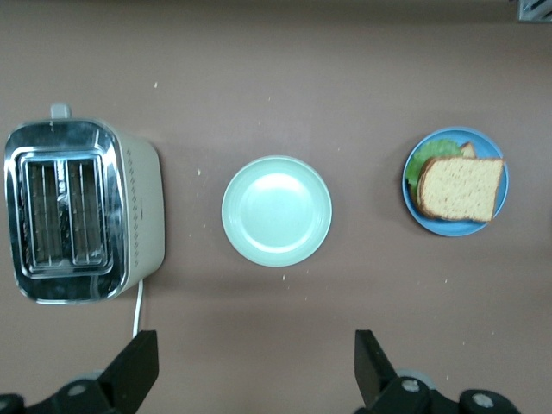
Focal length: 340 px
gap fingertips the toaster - 0.402m
